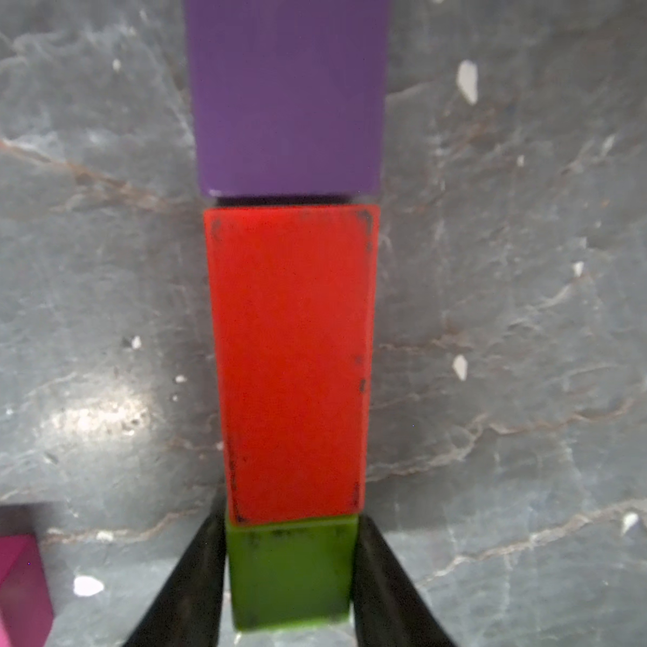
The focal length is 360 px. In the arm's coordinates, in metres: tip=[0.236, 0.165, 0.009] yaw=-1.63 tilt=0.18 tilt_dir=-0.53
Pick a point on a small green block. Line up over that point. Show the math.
Small green block: at (289, 571)
Where the gripper would land: (295, 531)
Gap right in the picture ≈ -0.002 m
Gap up in the picture ≈ 0.004 m
Picture right, in the arm's axes = (cos(yaw), sin(yaw)) = (cos(-1.63), sin(-1.63)) = (-0.059, -0.998)
Picture up, in the arm's axes = (-sin(yaw), cos(yaw)) = (0.998, -0.059)
Move = gap right × picture right + gap up × picture up = -0.002 × (-0.059, -0.998) + 0.004 × (0.998, -0.059) = (0.004, 0.002) m
New position = tip + move = (0.236, 0.165) + (0.004, 0.002) = (0.240, 0.167) m
Distance to move = √(0.004² + 0.002²) = 0.004 m
Lined up already (within 0.02 m)? 0.004 < 0.02, so yes
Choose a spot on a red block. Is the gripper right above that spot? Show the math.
Red block: at (293, 364)
Where the gripper would land: (295, 531)
Gap right in the picture ≈ -0.002 m
Gap up in the picture ≈ 0.051 m
Picture right, in the arm's axes = (cos(yaw), sin(yaw)) = (cos(-1.63), sin(-1.63)) = (-0.059, -0.998)
Picture up, in the arm's axes = (-sin(yaw), cos(yaw)) = (0.998, -0.059)
Move = gap right × picture right + gap up × picture up = -0.002 × (-0.059, -0.998) + 0.051 × (0.998, -0.059) = (0.051, -0.001) m
New position = tip + move = (0.236, 0.165) + (0.051, -0.001) = (0.287, 0.164) m
Distance to move = √(0.051² + (-0.001)²) = 0.051 m
Lined up (within 0.02 m)? 0.051 ≥ 0.02, so no
